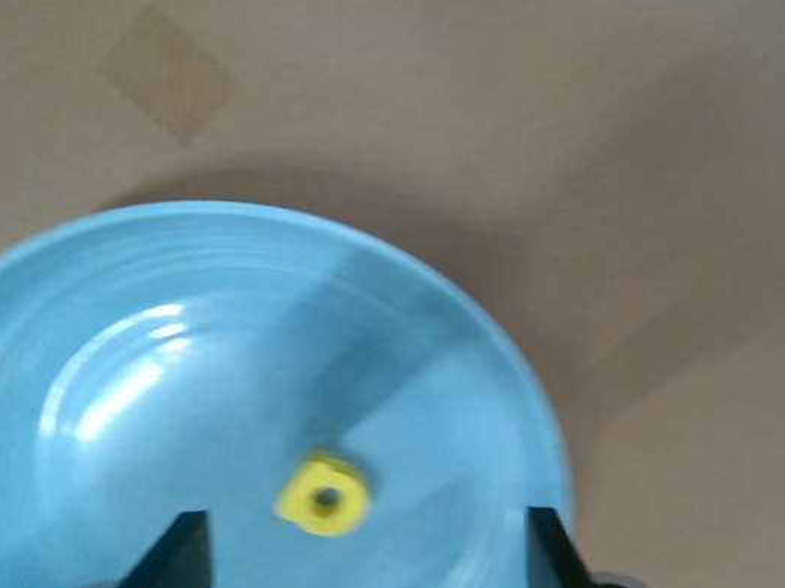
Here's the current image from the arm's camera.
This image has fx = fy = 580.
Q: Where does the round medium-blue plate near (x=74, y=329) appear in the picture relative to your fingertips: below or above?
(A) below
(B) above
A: B
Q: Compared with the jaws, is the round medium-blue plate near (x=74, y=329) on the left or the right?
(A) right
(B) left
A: B
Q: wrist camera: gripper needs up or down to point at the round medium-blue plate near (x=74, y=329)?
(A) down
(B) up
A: B
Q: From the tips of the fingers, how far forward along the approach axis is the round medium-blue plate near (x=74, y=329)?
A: 0.7cm
